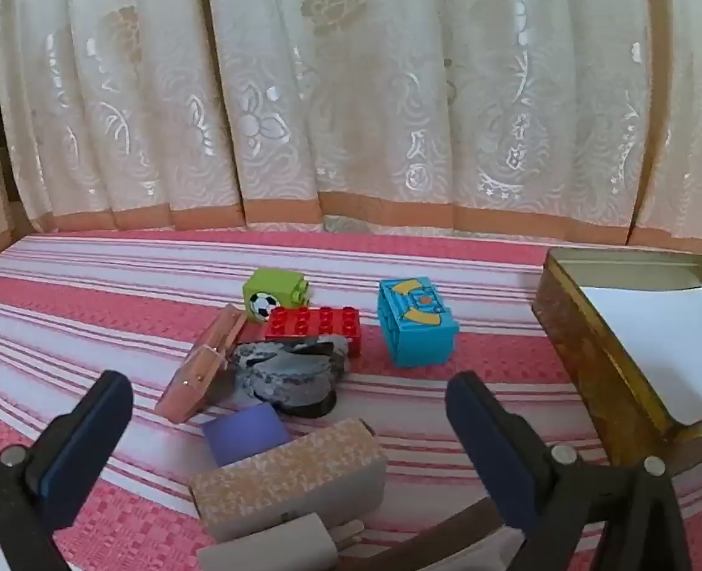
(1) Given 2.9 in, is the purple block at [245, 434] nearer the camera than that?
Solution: No
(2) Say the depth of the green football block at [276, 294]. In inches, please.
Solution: 10.5 in
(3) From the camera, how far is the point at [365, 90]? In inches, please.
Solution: 14.0 in
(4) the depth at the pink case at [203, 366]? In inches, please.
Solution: 7.4 in
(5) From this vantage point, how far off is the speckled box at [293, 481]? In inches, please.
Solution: 5.1 in
